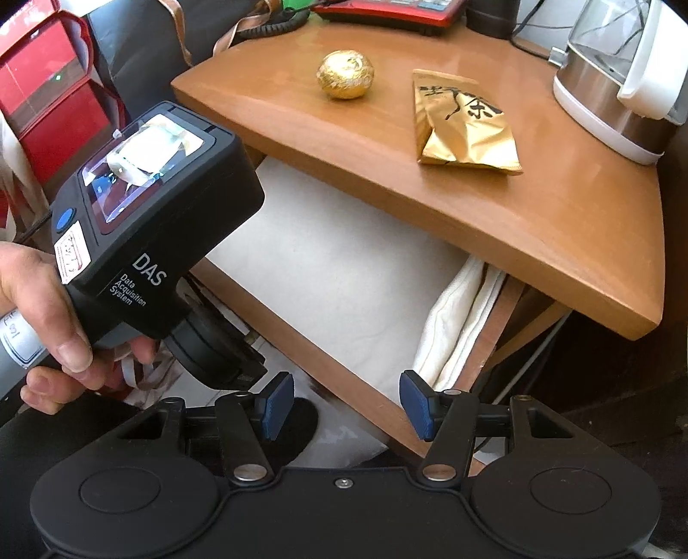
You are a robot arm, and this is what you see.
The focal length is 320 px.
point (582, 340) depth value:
10.3 inches
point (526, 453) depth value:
2.2 inches
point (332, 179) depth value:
7.9 inches
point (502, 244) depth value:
6.3 inches
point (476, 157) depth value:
6.0 inches
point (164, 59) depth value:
10.1 inches
